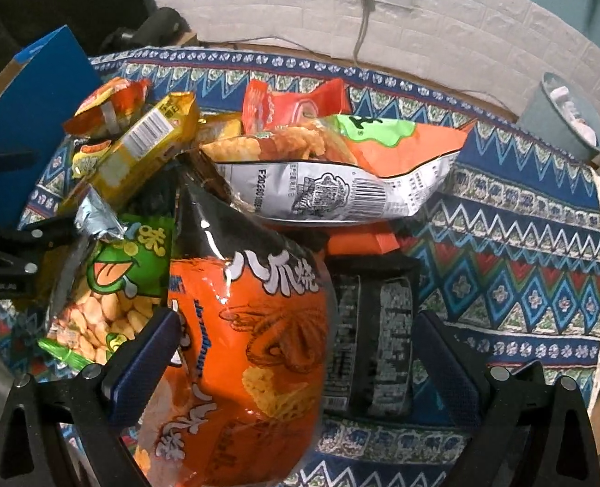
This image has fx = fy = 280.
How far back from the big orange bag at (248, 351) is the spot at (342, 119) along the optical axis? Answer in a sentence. It's 2.6 inches farther away.
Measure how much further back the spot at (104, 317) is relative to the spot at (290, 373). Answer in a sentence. Depth difference is 1.3 inches.
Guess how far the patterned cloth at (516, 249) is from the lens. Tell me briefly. Close to 7.3 inches.
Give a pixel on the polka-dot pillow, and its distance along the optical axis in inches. This image doesn't seem to have a polka-dot pillow in it.
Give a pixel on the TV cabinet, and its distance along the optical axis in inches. I can't spot any TV cabinet.
